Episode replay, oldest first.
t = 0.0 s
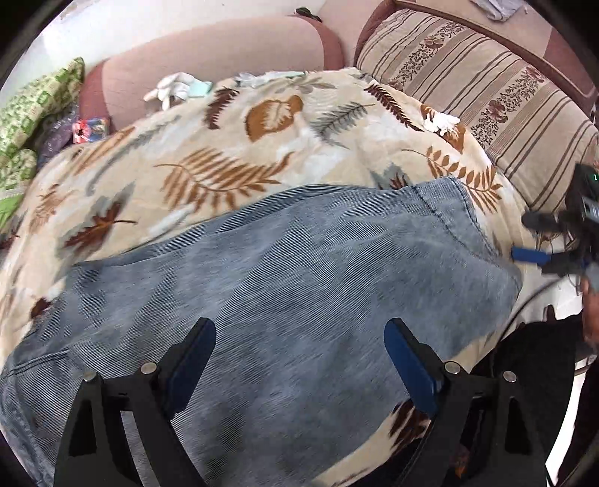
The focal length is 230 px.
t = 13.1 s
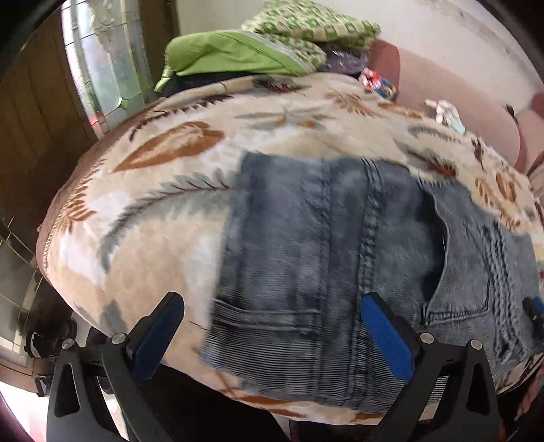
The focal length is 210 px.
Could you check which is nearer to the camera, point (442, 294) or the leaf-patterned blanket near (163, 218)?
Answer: Point (442, 294) is in front.
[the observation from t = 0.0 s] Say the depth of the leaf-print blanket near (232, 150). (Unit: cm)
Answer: About 27.5 centimeters.
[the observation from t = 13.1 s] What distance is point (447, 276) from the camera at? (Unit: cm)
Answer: Depth: 10.9 centimeters.
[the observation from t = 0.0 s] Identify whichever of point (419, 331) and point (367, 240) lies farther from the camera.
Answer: Point (367, 240) is further.
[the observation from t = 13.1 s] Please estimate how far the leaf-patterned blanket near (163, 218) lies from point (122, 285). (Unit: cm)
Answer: It comes to 7.2 centimeters.
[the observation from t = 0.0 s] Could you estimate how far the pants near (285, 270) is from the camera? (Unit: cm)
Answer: Around 15.8 centimeters.
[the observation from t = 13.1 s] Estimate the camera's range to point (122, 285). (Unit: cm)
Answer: It's about 14.2 centimeters away.
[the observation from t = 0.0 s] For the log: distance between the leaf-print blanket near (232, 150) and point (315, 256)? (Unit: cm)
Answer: About 20.7 centimeters.
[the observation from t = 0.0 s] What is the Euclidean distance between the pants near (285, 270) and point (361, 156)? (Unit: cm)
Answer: Looks like 20.5 centimeters.
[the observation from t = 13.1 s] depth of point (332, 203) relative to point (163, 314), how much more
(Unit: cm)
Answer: It's 4.5 centimeters farther away.
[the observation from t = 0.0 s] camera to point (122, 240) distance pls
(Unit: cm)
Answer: 19.1 centimeters.
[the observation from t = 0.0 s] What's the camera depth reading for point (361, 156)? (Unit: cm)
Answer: Close to 27.3 centimeters.
